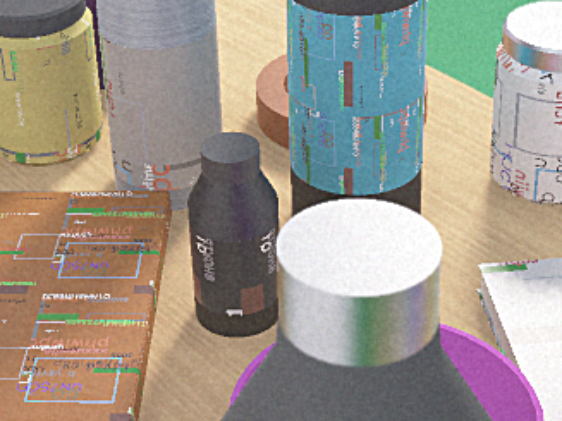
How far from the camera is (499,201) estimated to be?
2.671ft

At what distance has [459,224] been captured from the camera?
79.6 centimetres

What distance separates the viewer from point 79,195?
800mm

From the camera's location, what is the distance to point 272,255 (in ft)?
2.289

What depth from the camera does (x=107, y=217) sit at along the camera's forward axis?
2.557 feet

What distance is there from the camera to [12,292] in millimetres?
722

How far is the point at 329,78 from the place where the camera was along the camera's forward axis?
2.342 feet
